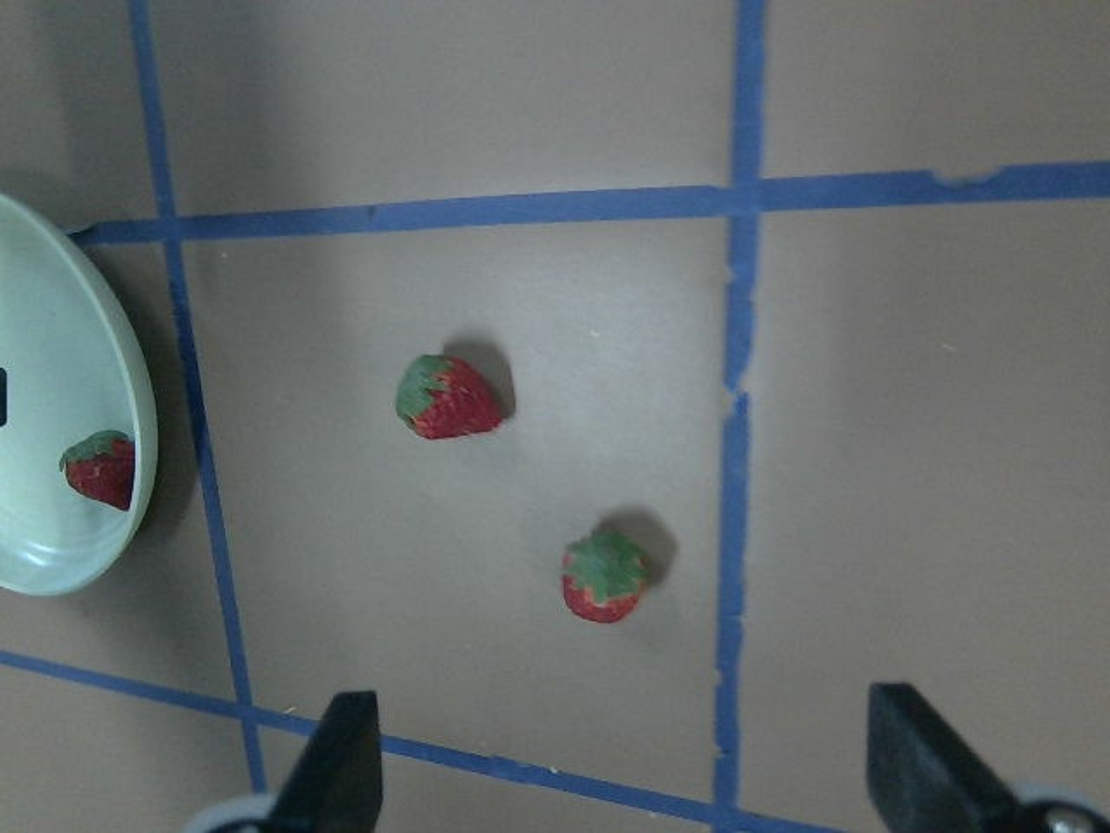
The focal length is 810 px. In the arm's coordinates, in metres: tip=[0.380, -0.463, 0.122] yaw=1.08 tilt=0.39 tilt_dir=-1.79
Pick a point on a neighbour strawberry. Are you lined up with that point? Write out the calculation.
Neighbour strawberry: at (602, 564)
Where the gripper would land: (735, 508)
Offset right in the image ≈ -0.041 m
Offset up in the image ≈ -0.016 m
Image right, in the arm's axes = (cos(yaw), sin(yaw)) = (cos(1.08), sin(1.08)) = (0.471, 0.882)
Image up, in the arm's axes = (-sin(yaw), cos(yaw)) = (-0.882, 0.471)
Move = offset right × image right + offset up × image up = -0.041 × (0.471, 0.882) + (-0.016) × (-0.882, 0.471) = (-0.005, -0.044) m
Target = tip + move = (0.380, -0.463) + (-0.005, -0.044) = (0.375, -0.507) m
Distance to move = √((-0.005)² + (-0.044)²) = 0.044 m
Lined up (within 0.02 m)? 0.044 ≥ 0.02, so no
